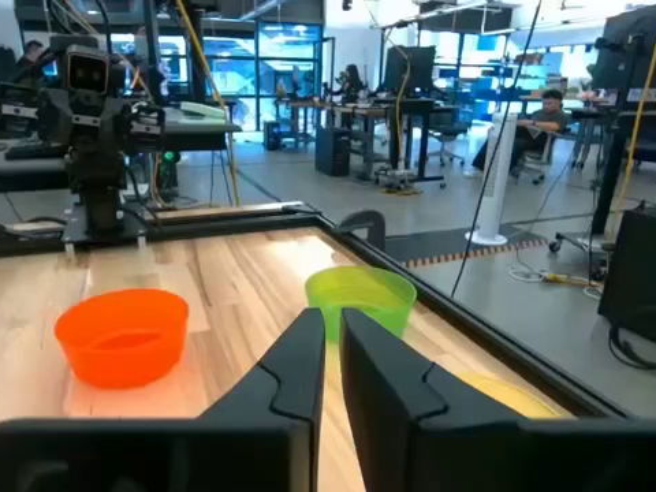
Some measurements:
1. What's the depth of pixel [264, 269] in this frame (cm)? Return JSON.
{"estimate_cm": 62.8}
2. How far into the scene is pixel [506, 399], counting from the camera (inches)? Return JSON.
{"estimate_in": 15.1}
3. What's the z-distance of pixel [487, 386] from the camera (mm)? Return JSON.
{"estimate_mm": 402}
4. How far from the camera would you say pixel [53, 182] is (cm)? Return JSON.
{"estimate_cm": 103.3}
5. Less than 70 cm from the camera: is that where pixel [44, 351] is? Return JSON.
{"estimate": true}
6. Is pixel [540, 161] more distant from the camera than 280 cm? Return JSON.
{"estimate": true}
